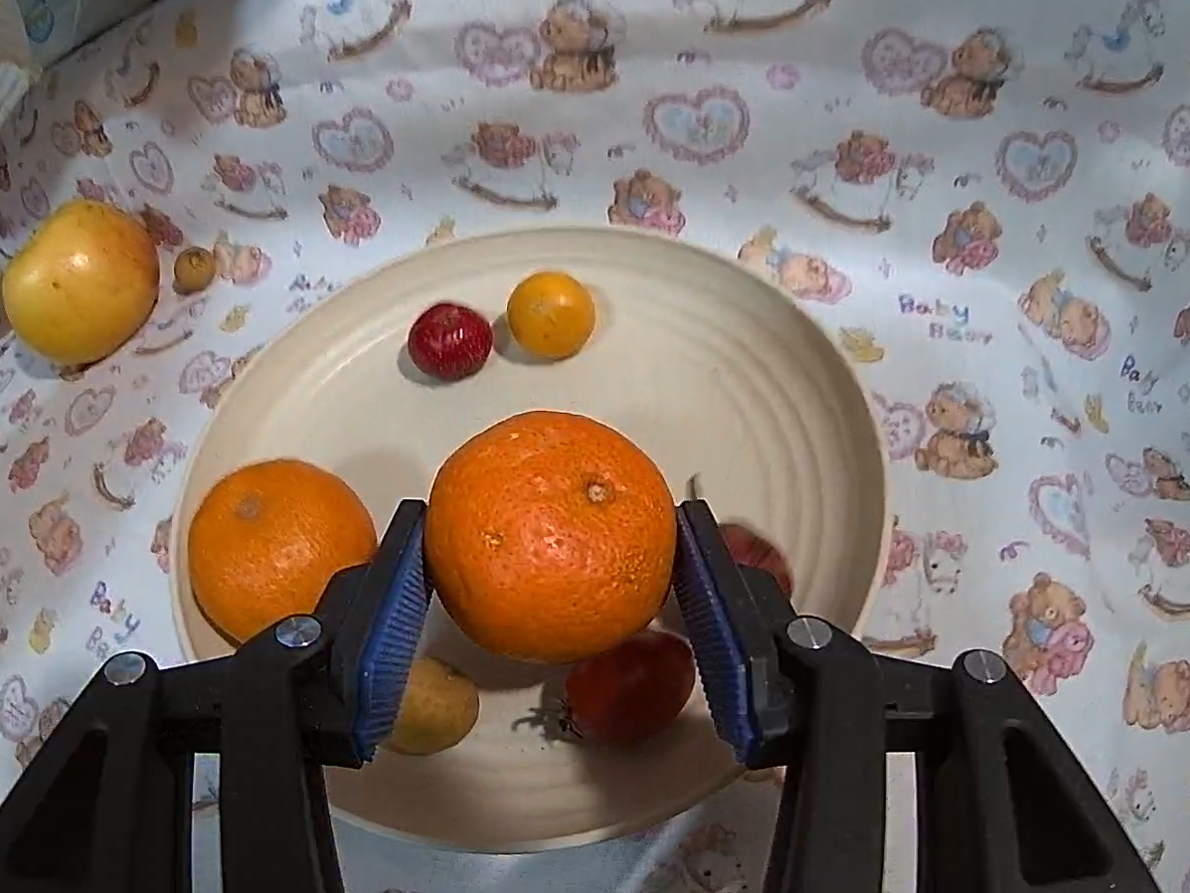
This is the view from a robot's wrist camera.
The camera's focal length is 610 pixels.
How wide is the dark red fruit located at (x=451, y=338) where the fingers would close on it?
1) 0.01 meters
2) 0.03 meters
2
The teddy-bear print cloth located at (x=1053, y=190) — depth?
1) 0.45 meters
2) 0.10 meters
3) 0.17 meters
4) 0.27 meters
3
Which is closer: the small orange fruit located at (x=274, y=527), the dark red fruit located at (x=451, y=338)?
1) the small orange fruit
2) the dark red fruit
1
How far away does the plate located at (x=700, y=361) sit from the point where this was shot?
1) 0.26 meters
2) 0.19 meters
2
